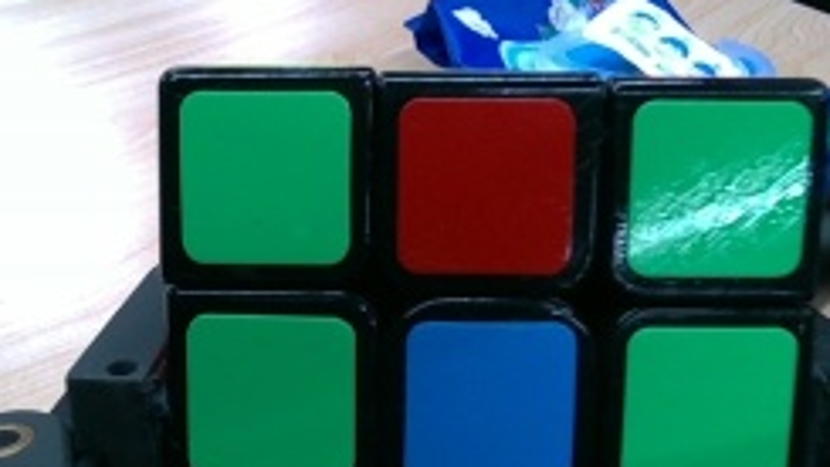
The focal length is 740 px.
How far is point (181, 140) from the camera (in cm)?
7.0
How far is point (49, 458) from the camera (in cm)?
6.9
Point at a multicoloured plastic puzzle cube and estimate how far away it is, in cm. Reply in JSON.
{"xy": [489, 262], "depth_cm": 7.0}
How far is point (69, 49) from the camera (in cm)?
37.4
